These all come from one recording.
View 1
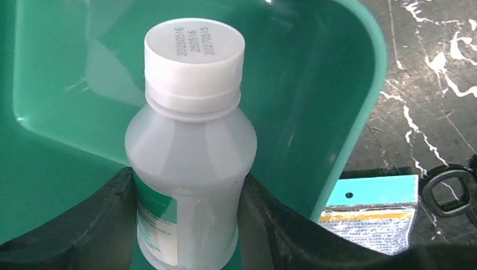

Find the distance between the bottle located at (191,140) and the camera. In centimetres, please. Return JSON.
{"result_cm": 10.5}

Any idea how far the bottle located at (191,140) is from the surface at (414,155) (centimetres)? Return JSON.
{"result_cm": 18.3}

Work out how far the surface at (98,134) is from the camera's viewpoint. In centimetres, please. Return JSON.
{"result_cm": 26.3}

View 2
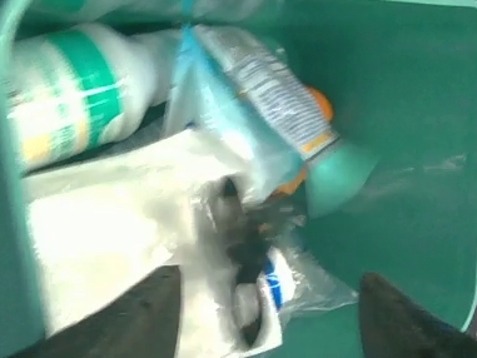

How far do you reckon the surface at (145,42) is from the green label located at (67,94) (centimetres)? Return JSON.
{"result_cm": 4.7}

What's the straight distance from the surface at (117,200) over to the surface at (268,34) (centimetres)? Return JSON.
{"result_cm": 15.7}

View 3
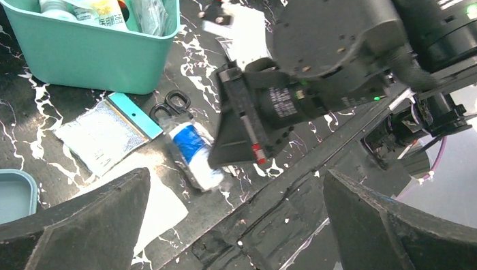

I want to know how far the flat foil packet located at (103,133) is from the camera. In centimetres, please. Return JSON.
{"result_cm": 34.2}

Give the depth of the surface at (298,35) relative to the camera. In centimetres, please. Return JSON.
{"result_cm": 17.5}

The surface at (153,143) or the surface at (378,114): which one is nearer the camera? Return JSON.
{"result": "surface at (153,143)"}

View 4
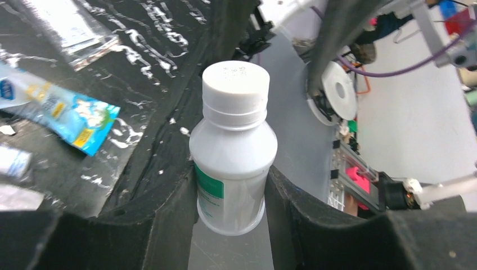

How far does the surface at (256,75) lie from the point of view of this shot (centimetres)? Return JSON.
{"result_cm": 10.4}

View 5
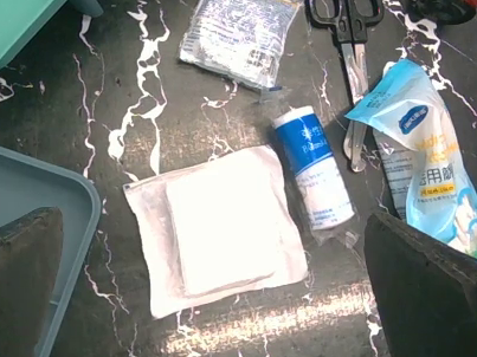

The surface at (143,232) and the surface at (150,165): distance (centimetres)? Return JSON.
{"result_cm": 4.6}

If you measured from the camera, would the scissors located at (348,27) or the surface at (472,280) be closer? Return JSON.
{"result": "surface at (472,280)"}

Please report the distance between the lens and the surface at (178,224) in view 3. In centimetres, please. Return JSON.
{"result_cm": 35.0}

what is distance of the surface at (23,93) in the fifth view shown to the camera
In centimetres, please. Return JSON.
{"result_cm": 33.9}

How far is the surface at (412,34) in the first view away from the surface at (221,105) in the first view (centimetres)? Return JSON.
{"result_cm": 16.0}

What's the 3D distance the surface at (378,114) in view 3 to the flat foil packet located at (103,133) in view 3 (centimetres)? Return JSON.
{"result_cm": 50.1}

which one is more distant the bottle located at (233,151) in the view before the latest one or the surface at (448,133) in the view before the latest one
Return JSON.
{"result": "surface at (448,133) in the view before the latest one"}

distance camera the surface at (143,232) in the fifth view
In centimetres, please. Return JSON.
{"result_cm": 34.2}

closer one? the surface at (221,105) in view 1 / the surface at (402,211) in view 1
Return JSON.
{"result": "surface at (221,105) in view 1"}

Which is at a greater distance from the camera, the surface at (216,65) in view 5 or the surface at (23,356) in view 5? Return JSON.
{"result": "surface at (216,65) in view 5"}

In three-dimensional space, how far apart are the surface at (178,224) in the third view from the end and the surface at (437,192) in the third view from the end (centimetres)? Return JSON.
{"result_cm": 50.0}

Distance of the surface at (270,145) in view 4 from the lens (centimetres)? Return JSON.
{"result_cm": 11.7}

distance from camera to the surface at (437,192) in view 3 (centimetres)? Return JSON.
{"result_cm": 55.7}

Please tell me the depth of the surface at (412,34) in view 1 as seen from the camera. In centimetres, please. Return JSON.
{"result_cm": 21.6}

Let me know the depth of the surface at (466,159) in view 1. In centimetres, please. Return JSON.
{"result_cm": 23.7}

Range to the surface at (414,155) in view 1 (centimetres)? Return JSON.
{"result_cm": 24.0}

